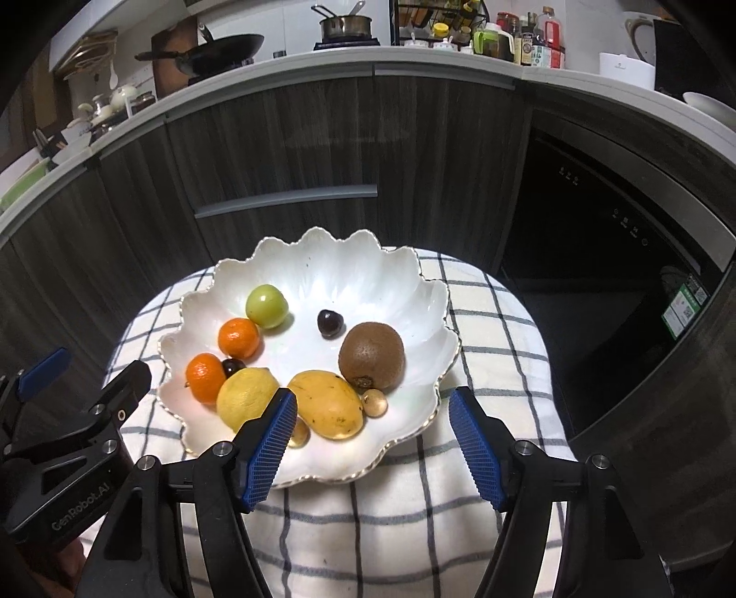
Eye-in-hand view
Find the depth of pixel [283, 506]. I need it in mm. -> ~194 mm.
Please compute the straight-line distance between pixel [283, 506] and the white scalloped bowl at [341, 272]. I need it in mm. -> ~266 mm.
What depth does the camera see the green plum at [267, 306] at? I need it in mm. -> ~288 mm.
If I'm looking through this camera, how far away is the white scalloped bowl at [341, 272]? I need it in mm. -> ~344 mm.
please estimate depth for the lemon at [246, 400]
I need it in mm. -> ~205 mm.
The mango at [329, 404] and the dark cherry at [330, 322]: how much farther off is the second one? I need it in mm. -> ~77 mm.
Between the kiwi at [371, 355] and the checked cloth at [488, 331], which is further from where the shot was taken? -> The checked cloth.
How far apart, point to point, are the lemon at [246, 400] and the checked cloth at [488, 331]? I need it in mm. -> ~262 mm.
